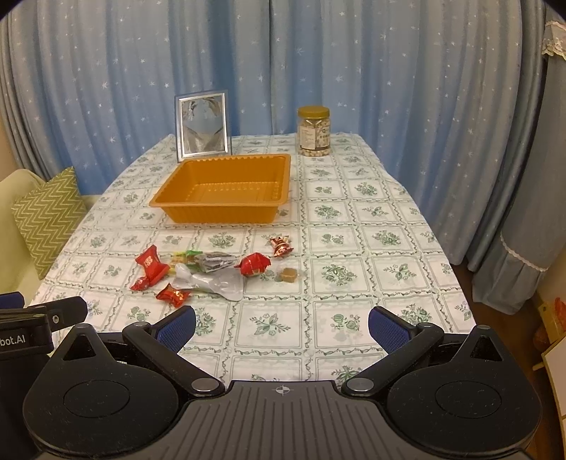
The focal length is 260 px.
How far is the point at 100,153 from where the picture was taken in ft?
3.425

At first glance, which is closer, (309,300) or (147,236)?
(309,300)

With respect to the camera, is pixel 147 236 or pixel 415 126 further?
pixel 415 126

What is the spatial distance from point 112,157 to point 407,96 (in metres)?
1.348

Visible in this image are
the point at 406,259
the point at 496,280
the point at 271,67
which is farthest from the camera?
the point at 496,280

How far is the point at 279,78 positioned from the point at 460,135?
86.9 cm

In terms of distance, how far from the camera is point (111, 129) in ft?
3.032

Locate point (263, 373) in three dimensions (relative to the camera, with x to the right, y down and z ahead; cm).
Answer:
(-2.3, 15.2, 28.7)

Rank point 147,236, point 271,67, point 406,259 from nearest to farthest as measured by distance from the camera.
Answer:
point 406,259, point 147,236, point 271,67

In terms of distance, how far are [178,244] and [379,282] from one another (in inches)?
14.22

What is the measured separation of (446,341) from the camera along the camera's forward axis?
7.4 centimetres

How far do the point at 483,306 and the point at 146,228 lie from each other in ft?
5.384

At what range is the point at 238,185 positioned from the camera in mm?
634

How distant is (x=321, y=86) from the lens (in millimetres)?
875

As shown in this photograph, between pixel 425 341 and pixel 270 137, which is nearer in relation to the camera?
pixel 425 341

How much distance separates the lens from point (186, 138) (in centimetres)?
72.9

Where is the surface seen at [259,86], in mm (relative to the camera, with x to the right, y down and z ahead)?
(-81, -575, 836)

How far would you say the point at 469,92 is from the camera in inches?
31.87

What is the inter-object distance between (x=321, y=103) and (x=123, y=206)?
2.603 feet

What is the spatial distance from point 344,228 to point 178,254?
1.020ft

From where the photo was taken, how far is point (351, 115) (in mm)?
906

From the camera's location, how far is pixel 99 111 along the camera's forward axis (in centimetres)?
85.4

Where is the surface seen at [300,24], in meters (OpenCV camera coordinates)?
(0.066, -0.801, 0.715)
